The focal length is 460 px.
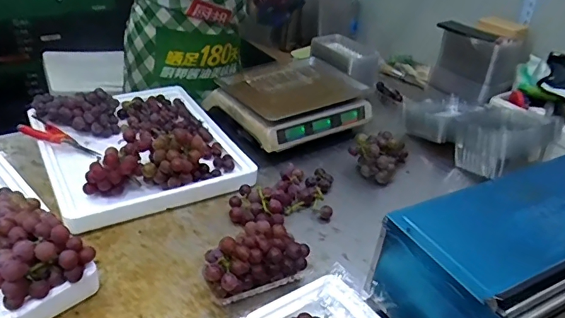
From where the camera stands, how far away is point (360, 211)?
0.965m

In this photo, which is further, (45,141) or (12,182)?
(45,141)

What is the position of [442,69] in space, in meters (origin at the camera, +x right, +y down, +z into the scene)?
(0.422, -0.237, 1.231)

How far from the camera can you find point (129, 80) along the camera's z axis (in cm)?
132.7

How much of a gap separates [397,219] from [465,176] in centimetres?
50.0

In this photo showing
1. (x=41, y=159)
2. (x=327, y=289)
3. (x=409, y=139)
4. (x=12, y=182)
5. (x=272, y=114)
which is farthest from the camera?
(x=409, y=139)

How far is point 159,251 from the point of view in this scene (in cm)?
80.4

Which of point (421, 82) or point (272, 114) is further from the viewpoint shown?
point (421, 82)

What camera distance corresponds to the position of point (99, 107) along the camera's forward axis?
1039 millimetres

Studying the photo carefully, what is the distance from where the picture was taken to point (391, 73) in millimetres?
1517

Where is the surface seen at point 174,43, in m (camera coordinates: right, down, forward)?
(-0.295, -0.313, 1.243)

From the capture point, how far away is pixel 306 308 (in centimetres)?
67.6

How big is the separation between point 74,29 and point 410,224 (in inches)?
77.61

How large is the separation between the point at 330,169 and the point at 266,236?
1.108 ft

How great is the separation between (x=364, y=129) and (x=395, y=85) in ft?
0.991

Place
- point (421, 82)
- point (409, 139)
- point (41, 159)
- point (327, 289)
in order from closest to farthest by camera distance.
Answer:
1. point (327, 289)
2. point (41, 159)
3. point (409, 139)
4. point (421, 82)

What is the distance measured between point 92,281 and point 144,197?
0.224 meters

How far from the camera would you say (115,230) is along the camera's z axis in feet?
2.738

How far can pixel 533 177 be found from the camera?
790 mm

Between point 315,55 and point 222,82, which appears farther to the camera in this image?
point 315,55

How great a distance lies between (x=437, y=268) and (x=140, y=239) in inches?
19.93

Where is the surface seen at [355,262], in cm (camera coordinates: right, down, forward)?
(13.2, 18.8, 83.9)

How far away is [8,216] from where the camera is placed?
2.193 ft
